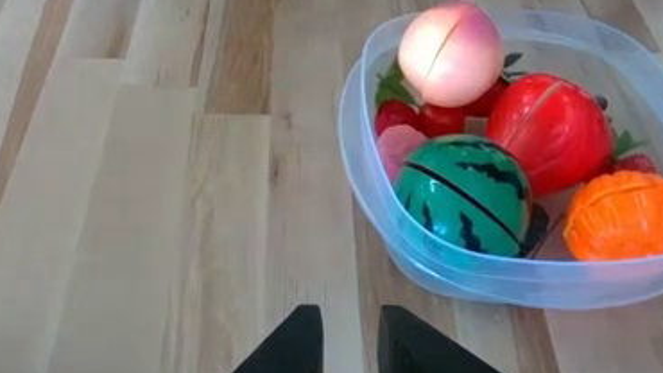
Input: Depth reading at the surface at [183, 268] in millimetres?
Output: 270 mm
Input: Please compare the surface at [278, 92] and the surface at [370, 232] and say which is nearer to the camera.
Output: the surface at [370, 232]
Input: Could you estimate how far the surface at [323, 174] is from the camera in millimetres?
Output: 313 mm
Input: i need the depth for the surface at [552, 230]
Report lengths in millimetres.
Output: 285 mm
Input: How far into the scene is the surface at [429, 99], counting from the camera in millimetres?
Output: 299 mm
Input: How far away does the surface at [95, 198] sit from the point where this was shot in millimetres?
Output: 290 mm
